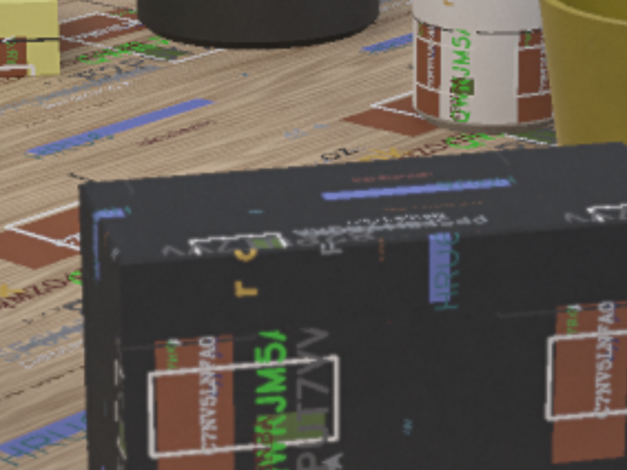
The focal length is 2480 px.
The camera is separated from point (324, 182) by 55.0 centimetres.
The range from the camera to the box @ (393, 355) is 52.1 centimetres.
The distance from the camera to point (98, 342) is 53.9 centimetres.
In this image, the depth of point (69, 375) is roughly 63.5 centimetres.
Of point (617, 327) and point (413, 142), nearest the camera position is point (617, 327).
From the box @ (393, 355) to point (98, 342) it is 6.6 centimetres.
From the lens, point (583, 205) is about 53.4 centimetres away.
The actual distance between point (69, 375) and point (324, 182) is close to 11.7 centimetres.
